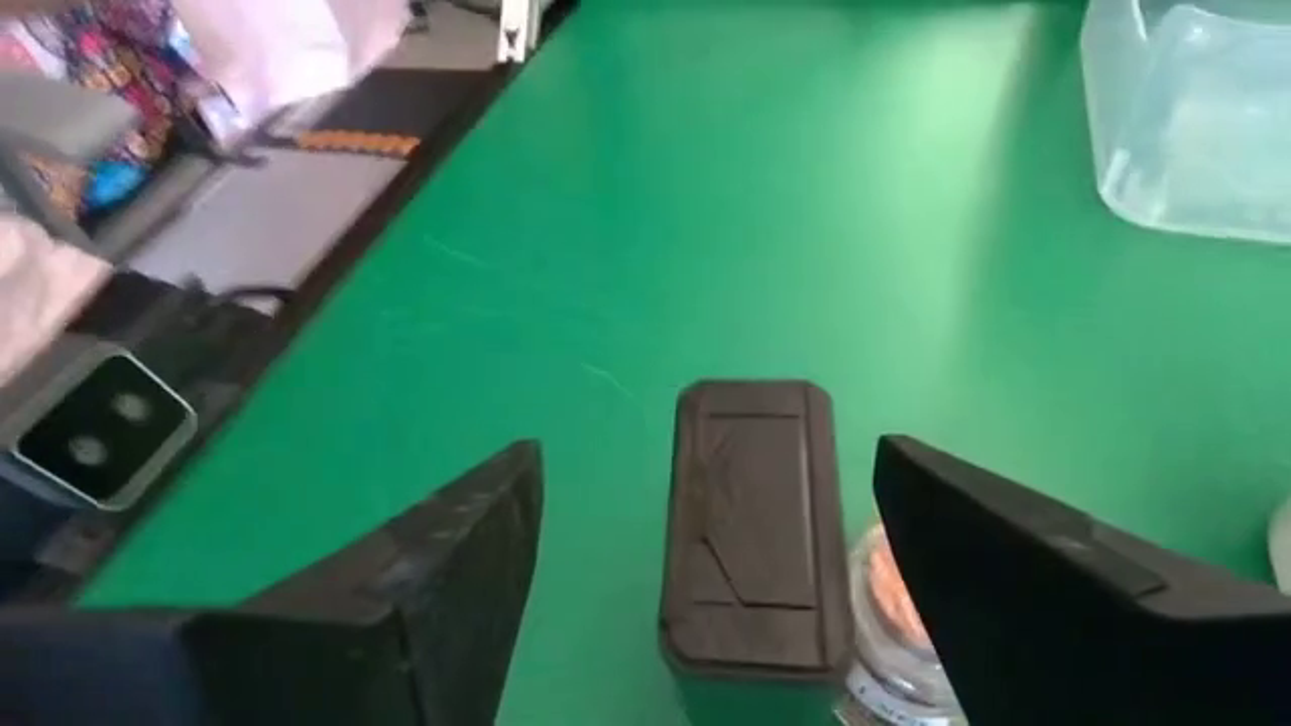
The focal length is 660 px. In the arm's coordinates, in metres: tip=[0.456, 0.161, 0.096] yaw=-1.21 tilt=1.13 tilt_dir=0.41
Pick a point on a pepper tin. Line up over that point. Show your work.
Pepper tin: pixel (753, 519)
Going straight down, the gripper lands at: (715, 539)
Offset right in the image ≈ 0.008 m
Offset up in the image ≈ 0.003 m
Image right, in the arm's axes = (cos(yaw), sin(yaw)) = (cos(-1.21), sin(-1.21)) = (0.353, -0.936)
Image up, in the arm's axes = (-sin(yaw), cos(yaw)) = (0.936, 0.353)
Move = offset right × image right + offset up × image up = 0.008 × (0.353, -0.936) + 0.003 × (0.936, 0.353) = (0.006, -0.006) m
Goal = tip + move = (0.456, 0.161) + (0.006, -0.006) = (0.462, 0.155) m
Distance to move = √(0.006² + (-0.006)²) = 0.008 m
Already lined up (within 0.02 m)? 0.008 < 0.02, so yes
